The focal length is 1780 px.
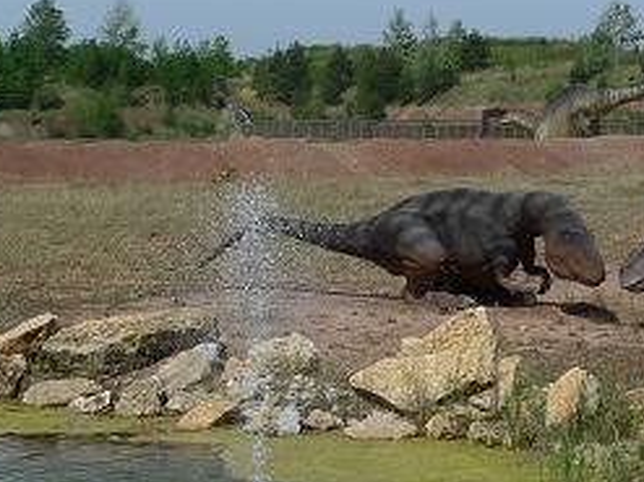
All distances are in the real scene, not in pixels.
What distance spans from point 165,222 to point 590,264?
12622mm

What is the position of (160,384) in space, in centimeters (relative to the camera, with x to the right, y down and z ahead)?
(-106, 94, 1177)

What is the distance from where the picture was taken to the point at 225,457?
405 inches

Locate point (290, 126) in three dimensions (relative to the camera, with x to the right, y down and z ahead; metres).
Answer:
(-1.03, -3.79, 58.84)

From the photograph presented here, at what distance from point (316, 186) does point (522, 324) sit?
78.0ft

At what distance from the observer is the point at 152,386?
11.7 m

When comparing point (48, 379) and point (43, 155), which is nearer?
point (48, 379)

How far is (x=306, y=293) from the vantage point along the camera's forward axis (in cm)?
1609

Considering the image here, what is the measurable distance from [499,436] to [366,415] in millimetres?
1051

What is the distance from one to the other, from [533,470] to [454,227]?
17.1 feet

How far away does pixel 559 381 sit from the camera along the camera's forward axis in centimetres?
1051

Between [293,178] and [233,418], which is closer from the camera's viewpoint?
[233,418]

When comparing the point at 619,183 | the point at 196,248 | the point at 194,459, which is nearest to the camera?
the point at 194,459

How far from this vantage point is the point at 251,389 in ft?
37.6

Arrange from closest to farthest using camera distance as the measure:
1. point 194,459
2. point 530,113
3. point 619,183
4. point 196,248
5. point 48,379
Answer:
point 194,459 < point 48,379 < point 196,248 < point 619,183 < point 530,113

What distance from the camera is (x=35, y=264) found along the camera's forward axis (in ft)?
65.4

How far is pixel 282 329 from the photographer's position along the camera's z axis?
13.7m

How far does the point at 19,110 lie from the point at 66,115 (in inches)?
112

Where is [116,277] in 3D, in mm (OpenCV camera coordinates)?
(-2106, 372, 18347)

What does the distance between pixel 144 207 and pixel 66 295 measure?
43.6 ft

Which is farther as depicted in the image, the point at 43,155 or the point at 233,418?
the point at 43,155

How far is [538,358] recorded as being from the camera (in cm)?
1242

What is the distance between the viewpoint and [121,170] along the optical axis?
42239mm
